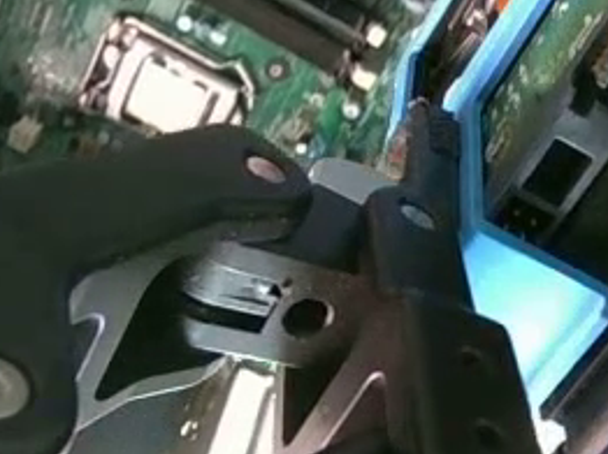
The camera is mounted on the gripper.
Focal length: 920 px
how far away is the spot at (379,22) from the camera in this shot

0.409 metres

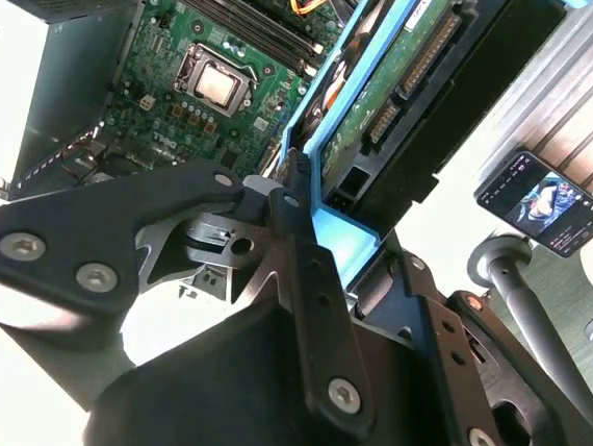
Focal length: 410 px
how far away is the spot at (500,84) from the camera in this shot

0.098 metres

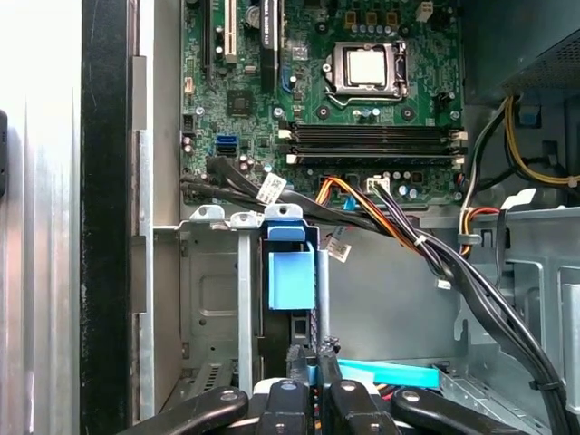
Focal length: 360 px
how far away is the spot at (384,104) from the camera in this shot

0.312 metres

